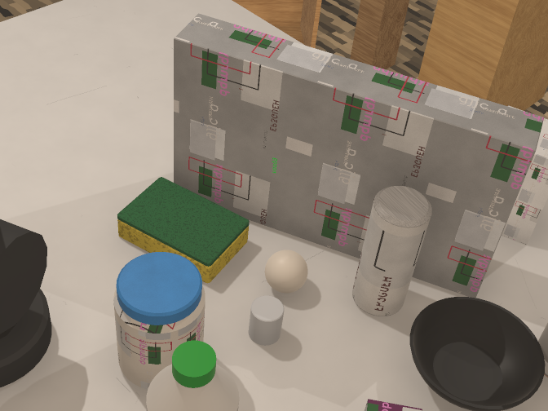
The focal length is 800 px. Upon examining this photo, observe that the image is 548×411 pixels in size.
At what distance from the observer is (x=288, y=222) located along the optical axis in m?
0.85

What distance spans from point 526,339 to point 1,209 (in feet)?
1.80

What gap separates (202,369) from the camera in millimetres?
538

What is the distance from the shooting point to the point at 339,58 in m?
0.75

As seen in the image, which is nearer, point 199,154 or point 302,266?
point 302,266

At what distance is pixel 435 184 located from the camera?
74.0 centimetres

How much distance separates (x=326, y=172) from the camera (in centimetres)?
78.1

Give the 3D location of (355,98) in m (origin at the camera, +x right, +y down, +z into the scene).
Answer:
(0.073, -0.096, 0.713)

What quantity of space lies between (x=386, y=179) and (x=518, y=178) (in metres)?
0.12

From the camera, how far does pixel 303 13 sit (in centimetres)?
279.1

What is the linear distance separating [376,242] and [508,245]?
0.23 meters

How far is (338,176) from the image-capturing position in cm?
77.8

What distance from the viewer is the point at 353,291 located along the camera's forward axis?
2.601 ft

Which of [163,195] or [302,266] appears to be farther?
[163,195]

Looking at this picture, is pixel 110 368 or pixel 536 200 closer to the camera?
pixel 110 368

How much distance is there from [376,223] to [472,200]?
0.10m

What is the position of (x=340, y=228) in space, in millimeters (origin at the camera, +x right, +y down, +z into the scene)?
(69, 24, 823)
